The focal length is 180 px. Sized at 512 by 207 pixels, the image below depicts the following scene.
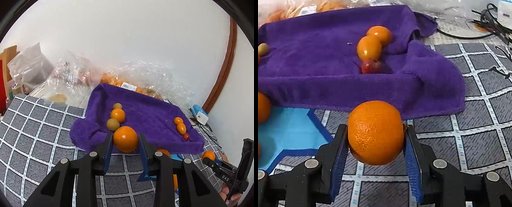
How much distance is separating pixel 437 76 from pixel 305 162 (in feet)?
0.426

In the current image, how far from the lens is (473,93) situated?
0.181 meters

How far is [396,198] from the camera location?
12.1 cm

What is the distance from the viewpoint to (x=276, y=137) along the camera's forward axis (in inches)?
6.50

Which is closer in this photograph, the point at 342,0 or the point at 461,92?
the point at 461,92

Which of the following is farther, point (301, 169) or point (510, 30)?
point (510, 30)

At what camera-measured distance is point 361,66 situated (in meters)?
0.203

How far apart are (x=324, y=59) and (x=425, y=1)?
0.245 metres

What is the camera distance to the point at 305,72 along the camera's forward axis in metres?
0.226

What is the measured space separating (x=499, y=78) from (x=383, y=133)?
163 mm

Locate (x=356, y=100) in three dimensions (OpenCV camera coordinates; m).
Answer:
(-0.027, -0.003, 0.172)

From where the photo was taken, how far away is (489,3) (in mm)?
378

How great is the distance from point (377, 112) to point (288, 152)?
10.8 centimetres

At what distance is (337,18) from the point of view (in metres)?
0.307

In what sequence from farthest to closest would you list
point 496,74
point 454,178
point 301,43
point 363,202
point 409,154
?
point 301,43 > point 496,74 > point 363,202 > point 409,154 > point 454,178

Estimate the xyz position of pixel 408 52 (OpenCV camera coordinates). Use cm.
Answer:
(2.9, -6.2, 21.1)

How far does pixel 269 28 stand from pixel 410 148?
397 millimetres

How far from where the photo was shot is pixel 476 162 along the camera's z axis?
0.131 metres

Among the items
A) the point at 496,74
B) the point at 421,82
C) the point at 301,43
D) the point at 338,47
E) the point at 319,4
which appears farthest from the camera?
the point at 319,4

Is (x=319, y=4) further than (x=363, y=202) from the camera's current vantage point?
Yes

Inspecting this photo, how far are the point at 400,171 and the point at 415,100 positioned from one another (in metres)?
0.065

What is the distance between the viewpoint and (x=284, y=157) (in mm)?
150

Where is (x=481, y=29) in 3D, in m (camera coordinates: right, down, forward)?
(0.186, -0.135, 0.287)
